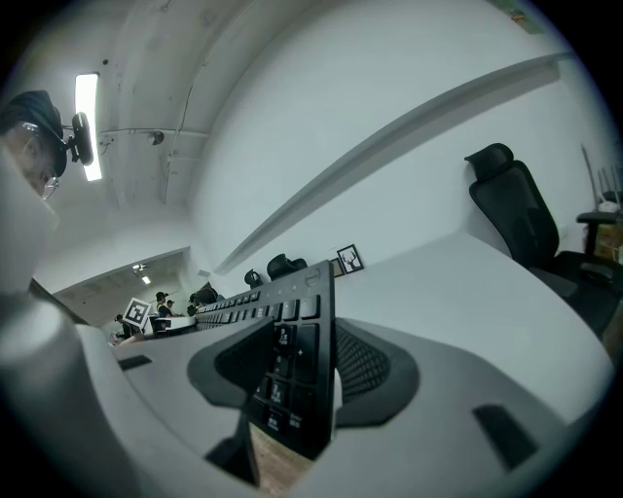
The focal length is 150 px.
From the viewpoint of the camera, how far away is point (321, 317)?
3.96 inches

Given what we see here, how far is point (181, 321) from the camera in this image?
0.873ft

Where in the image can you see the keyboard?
[291,355]
